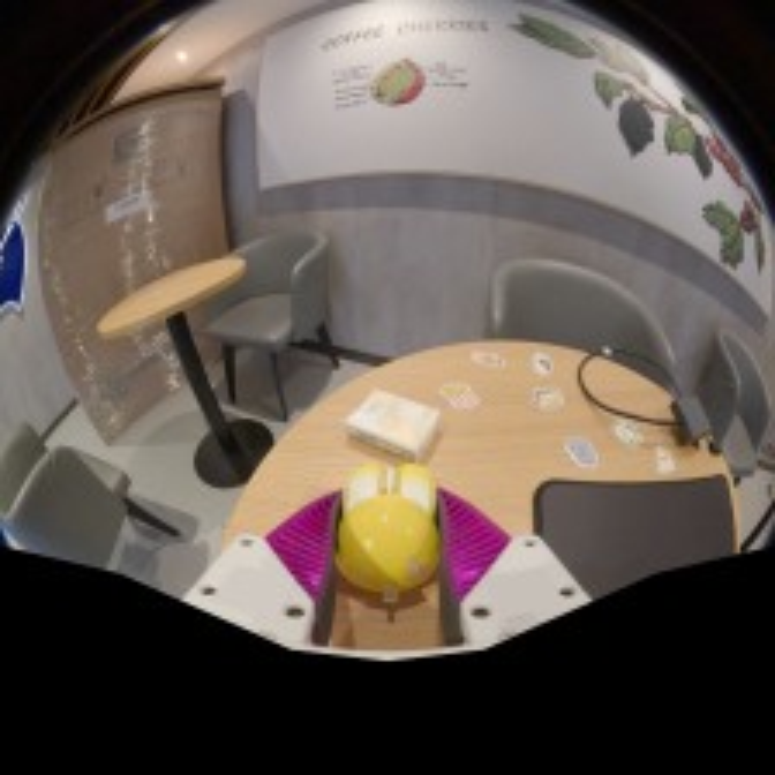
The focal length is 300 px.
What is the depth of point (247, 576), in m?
0.073
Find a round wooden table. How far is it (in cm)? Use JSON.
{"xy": [520, 434], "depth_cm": 24.9}
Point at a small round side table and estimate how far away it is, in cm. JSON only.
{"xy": [174, 292], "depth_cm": 64.7}
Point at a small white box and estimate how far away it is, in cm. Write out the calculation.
Location: (392, 420)
Edges: (354, 409), (435, 439)
Apparent span = √((435 - 354)² + (439 - 409)²) = 86 px
Physical span ≈ 7.1 cm
Depth = focal length × physical span / apparent span = 300 × 7.1 / 86 = 24.8 cm
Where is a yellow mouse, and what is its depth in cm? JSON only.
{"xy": [385, 541], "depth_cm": 11.6}
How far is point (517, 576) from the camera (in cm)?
7.5
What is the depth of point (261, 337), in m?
1.146
